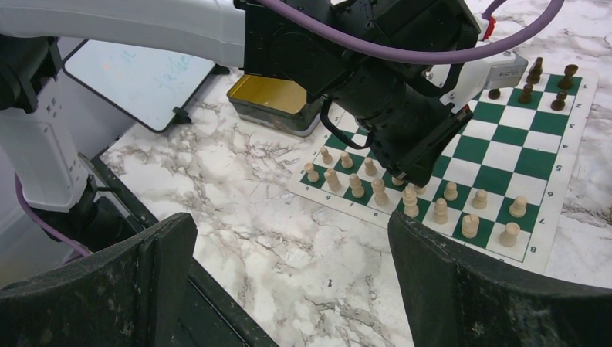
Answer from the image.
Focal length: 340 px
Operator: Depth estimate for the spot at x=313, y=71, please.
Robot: 25cm
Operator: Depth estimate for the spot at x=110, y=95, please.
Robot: 62cm
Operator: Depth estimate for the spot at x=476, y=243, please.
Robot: 38cm
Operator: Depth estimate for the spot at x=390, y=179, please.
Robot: 46cm
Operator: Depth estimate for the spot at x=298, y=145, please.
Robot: 55cm
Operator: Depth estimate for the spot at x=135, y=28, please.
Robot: 24cm
